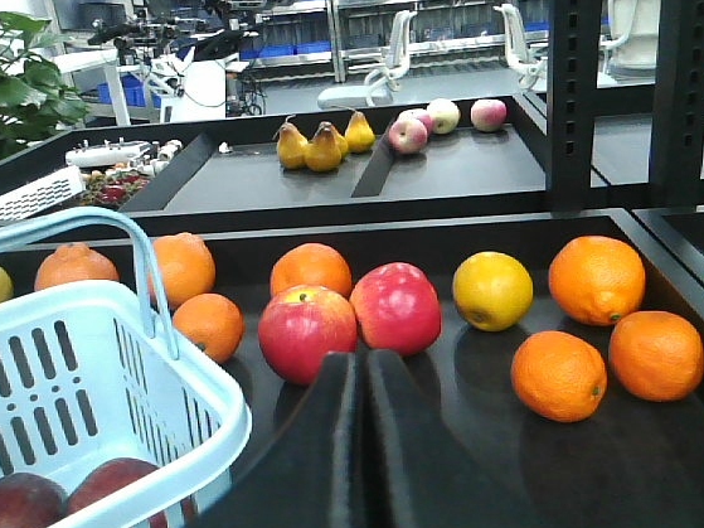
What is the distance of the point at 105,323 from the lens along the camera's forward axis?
0.51 meters

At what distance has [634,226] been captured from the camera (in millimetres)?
728

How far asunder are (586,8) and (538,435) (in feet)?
1.60

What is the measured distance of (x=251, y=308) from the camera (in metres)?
0.79

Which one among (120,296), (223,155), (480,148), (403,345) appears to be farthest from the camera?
(223,155)

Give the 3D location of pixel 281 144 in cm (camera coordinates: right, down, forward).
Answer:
(-15.1, -25.9, 134.8)

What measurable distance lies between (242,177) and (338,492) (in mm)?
1300

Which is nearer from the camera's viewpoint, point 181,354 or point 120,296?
point 181,354

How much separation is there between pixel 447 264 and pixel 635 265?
0.24 meters

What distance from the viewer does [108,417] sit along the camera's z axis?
21.56 inches

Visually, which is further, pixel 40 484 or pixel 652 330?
pixel 652 330

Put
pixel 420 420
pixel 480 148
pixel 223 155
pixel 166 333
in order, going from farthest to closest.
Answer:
1. pixel 223 155
2. pixel 480 148
3. pixel 166 333
4. pixel 420 420

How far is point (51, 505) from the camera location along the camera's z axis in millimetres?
423

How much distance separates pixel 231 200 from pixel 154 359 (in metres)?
0.78

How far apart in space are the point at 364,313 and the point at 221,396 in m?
0.26

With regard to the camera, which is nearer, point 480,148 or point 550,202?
point 550,202

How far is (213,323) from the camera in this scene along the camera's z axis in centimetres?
64.7

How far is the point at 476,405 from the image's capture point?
564mm

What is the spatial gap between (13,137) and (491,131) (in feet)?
5.88

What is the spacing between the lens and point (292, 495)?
0.237 feet

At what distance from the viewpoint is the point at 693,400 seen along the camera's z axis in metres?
0.54

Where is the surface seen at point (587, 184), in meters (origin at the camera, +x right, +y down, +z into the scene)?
(0.302, -0.102, 0.797)

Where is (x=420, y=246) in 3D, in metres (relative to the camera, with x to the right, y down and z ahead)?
(0.089, -0.022, 0.803)
